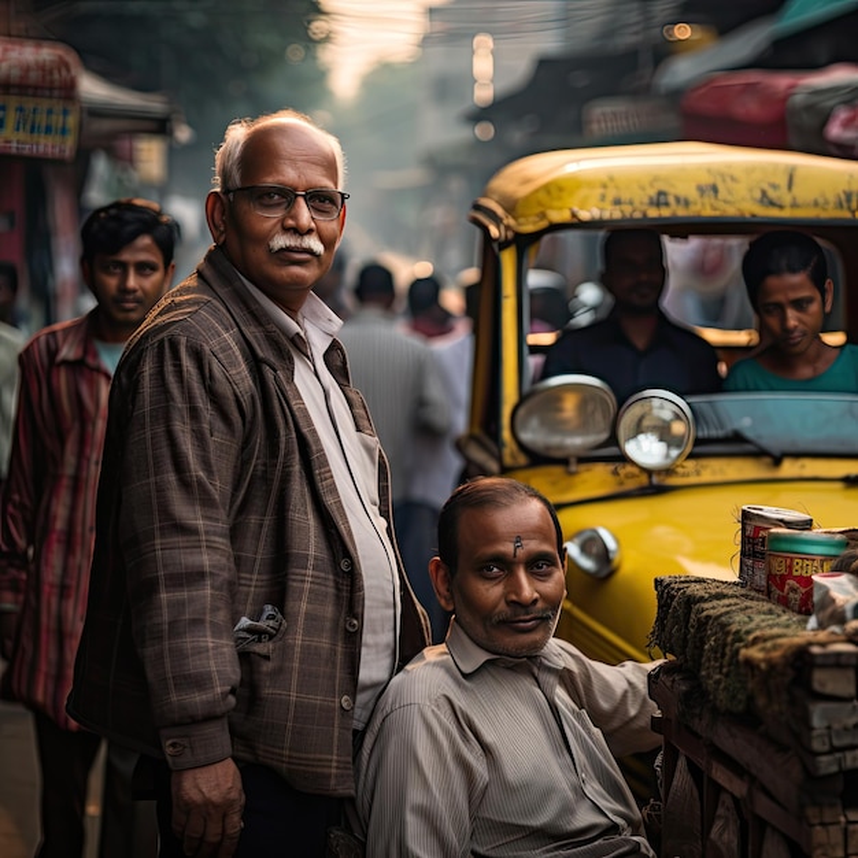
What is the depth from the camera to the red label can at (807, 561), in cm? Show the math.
Opposite edges: (806, 530), (806, 615)
Physical span parallel to the image plane ≈ 14.9 cm
Span in pixels = 615 - 530 = 85 px
Focal length ≈ 1480 px
Depth = focal length * physical span / span in pixels = 1480 * 14.9 / 85 = 259.4 cm
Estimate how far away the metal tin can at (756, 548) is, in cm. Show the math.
Opposite edges: (762, 505), (762, 593)
Physical span parallel to the image plane ≈ 16.5 cm
Span in pixels = 593 - 505 = 88 px
Depth = focal length * physical span / span in pixels = 1480 * 16.5 / 88 = 277.5 cm
